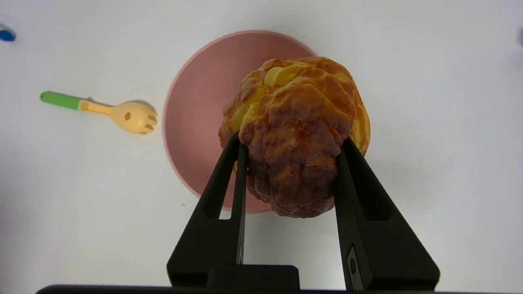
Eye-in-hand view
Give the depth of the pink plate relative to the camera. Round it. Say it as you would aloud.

Twenty-six centimetres

